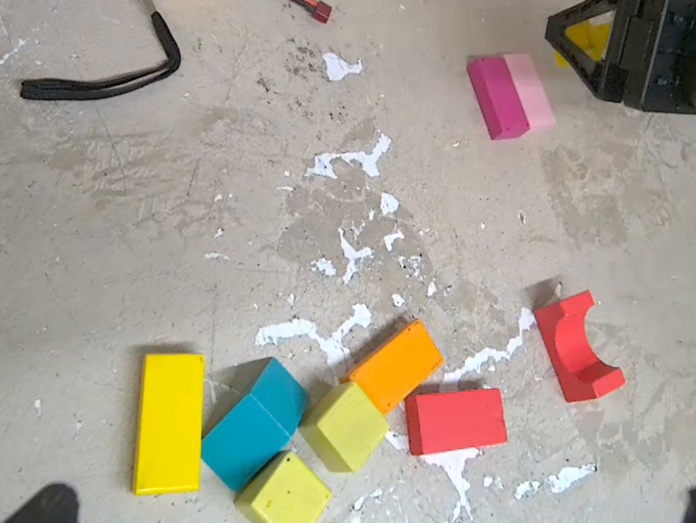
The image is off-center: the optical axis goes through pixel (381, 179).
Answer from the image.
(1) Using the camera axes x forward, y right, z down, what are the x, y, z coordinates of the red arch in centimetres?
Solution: (41.7, 13.5, 10.8)
